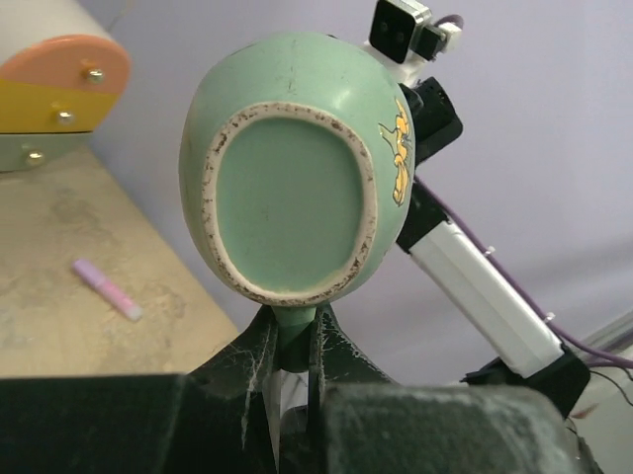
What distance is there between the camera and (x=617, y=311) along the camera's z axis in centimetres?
66.3

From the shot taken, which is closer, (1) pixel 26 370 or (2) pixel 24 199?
(1) pixel 26 370

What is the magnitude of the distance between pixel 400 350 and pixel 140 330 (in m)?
0.466

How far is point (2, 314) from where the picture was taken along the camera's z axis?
1.410 ft

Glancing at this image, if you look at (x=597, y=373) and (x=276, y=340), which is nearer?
(x=276, y=340)

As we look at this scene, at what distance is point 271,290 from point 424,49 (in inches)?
11.39

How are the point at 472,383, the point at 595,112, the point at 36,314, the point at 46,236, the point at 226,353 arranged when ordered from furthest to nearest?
the point at 595,112, the point at 46,236, the point at 36,314, the point at 226,353, the point at 472,383

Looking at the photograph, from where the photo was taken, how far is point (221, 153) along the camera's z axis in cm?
8.8

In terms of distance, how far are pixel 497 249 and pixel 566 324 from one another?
186 millimetres

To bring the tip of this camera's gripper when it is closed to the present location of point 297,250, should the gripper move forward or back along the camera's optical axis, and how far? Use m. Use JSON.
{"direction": "back", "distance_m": 0.052}

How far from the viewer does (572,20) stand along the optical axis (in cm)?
58.4

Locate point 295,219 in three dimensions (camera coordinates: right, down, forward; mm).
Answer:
(-6, -5, 93)

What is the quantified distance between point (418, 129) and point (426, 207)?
7.7 centimetres

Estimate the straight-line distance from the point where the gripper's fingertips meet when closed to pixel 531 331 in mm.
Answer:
335

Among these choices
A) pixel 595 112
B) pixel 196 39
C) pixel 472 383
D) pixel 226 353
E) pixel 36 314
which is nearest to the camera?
pixel 472 383

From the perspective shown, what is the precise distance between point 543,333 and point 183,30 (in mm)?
764

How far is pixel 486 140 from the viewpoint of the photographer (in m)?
0.642

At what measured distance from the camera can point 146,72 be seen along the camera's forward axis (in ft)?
2.439

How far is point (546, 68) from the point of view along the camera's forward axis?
0.603 meters

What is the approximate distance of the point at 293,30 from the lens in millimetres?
681

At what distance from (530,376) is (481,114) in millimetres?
429

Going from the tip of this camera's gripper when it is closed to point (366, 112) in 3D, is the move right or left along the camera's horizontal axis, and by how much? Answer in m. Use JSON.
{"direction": "right", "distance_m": 0.019}

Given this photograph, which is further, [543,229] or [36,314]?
[543,229]

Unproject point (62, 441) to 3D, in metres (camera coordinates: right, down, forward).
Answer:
(-0.020, 0.016, 0.030)

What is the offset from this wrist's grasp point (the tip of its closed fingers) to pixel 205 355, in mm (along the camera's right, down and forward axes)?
(-188, 168, 497)

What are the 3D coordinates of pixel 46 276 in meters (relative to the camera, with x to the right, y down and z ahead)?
(-0.364, 0.047, 0.504)

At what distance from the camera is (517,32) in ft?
1.974
